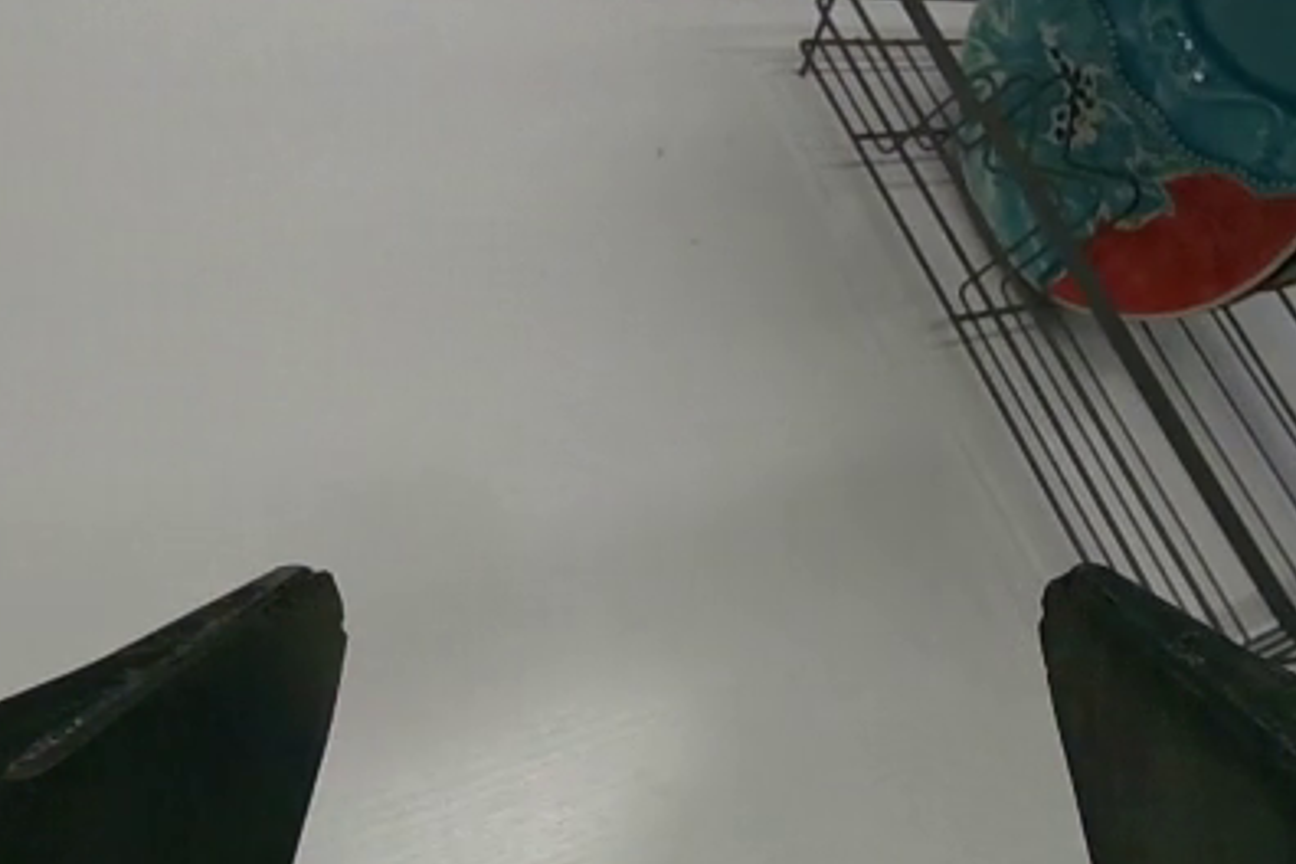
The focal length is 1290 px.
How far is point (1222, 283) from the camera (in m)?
0.577
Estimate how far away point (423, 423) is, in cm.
46.6
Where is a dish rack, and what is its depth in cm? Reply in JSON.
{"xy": [1245, 456], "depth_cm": 68.7}
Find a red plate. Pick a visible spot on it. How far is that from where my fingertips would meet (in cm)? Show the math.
Where the fingertips would meet: pixel (692, 582), depth ≈ 14.9 cm
Red plate: pixel (1186, 260), depth ≈ 59.0 cm
Forward = object depth − fingertip depth = 59.0 − 14.9 = 44.1 cm
Right of the fingertips ≈ 21.1 cm
Down from the fingertips ≈ -10.0 cm
Straight-line distance = √(forward² + right² + down²) = √(44.1² + 21.1² + (-10.0)²) = 49.9 cm
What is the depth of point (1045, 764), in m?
0.522
